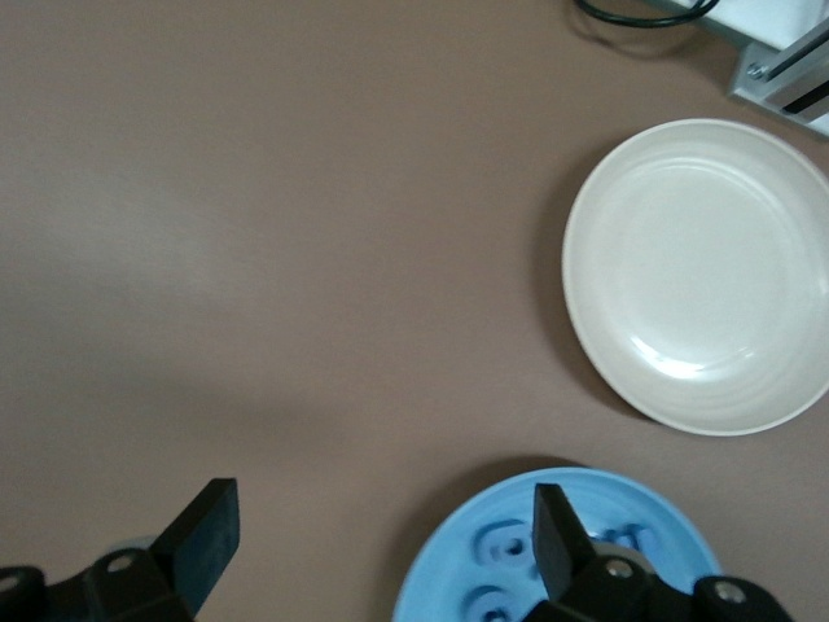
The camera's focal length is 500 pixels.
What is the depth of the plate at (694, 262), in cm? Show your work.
Actual size: about 19.5 cm
Edges: (695, 119), (695, 432)
Size in the image = 432 - 119 = 313 px
Depth = focal length * actual size / size in the image = 500 * 19.5 / 313 = 31.2 cm
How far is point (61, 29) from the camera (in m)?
0.309
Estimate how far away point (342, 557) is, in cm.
29.6
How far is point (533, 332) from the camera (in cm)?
32.0
